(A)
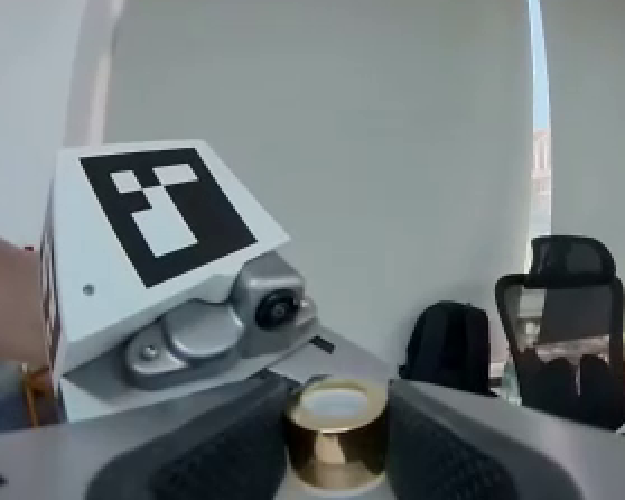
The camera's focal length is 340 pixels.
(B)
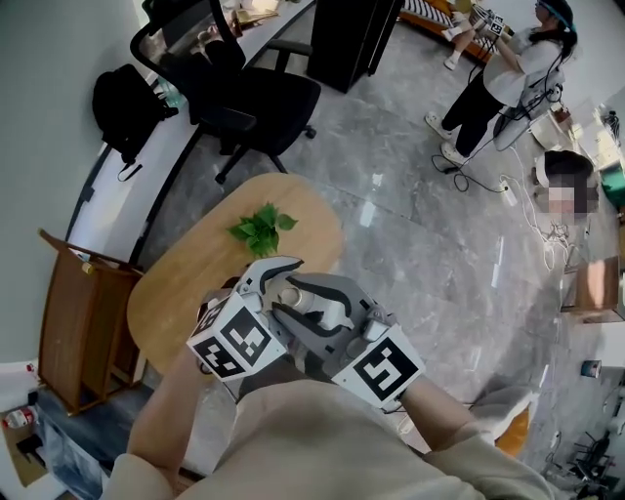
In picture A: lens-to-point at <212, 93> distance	1.23 meters
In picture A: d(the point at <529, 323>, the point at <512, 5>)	1.37 meters
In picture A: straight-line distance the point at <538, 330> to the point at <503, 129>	0.81 meters
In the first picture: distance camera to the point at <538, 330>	1.06 meters
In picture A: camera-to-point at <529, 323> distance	1.06 meters
